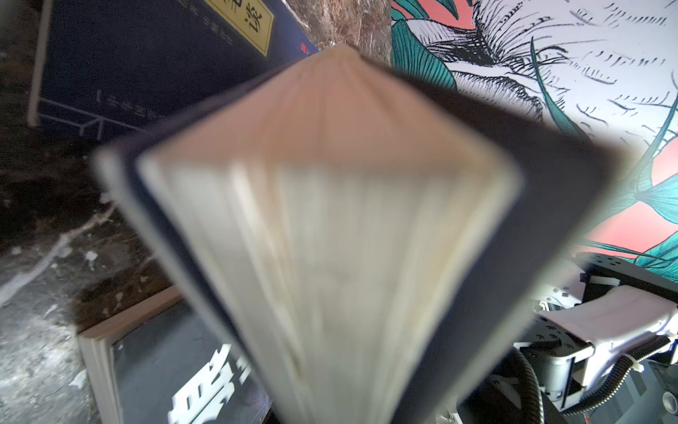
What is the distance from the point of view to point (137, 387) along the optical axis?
11.8 centimetres

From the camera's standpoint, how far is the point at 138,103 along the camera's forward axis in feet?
0.378

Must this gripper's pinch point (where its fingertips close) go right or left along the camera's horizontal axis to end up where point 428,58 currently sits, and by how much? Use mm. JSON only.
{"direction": "right", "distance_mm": 233}

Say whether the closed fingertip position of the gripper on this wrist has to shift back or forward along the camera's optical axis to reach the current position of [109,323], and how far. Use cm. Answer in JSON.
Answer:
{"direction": "forward", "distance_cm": 2.2}

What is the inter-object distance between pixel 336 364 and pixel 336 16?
1.158 ft

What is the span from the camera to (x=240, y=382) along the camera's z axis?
18.5 cm

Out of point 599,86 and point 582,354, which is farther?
point 599,86

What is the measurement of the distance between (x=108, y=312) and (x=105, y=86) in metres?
0.101

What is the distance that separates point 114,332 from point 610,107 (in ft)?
2.589

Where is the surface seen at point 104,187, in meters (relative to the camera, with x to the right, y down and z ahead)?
(-0.109, -0.008, 0.114)

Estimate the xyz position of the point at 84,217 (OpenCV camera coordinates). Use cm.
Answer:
(-11.3, 0.5, 10.9)

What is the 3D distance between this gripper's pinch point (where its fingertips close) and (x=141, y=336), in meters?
0.097

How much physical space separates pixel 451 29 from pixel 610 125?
14.79 inches

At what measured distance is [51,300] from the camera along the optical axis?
0.334 ft

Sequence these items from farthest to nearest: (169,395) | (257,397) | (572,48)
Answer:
(572,48), (257,397), (169,395)

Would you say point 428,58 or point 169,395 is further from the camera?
point 428,58

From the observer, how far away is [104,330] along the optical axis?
0.364ft

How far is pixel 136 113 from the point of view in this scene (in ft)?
0.379

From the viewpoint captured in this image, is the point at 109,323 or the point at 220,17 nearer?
the point at 109,323

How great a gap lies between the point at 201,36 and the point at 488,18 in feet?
1.966

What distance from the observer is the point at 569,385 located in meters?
0.238

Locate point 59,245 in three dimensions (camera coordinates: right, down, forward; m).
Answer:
(-0.118, 0.016, 0.102)

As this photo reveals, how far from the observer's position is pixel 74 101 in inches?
3.80

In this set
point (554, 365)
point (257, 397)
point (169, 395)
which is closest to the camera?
point (169, 395)

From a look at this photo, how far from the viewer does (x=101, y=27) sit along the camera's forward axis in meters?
0.100

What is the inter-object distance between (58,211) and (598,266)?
603 mm

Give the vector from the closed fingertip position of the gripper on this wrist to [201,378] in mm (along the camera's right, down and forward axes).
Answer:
(-82, 53, 58)
